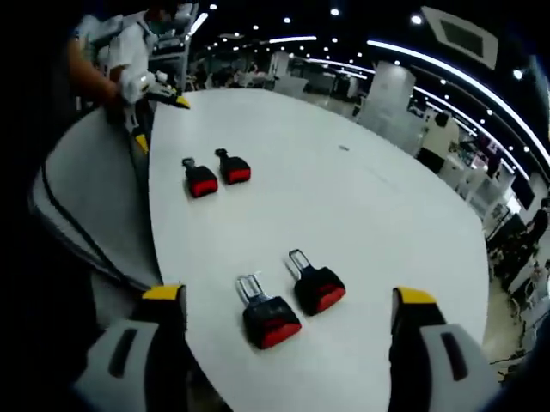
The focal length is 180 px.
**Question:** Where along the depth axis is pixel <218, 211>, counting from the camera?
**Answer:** 0.273 metres.

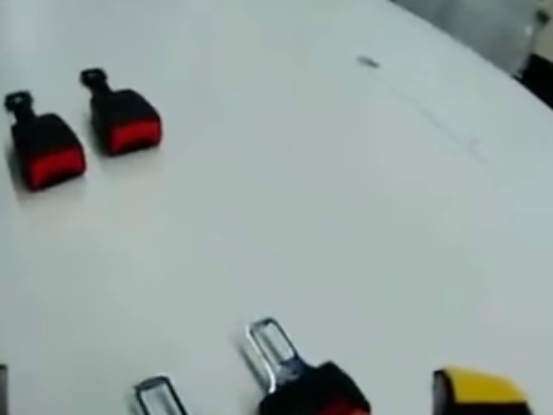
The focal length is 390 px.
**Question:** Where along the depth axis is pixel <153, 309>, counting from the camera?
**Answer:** 0.223 metres.

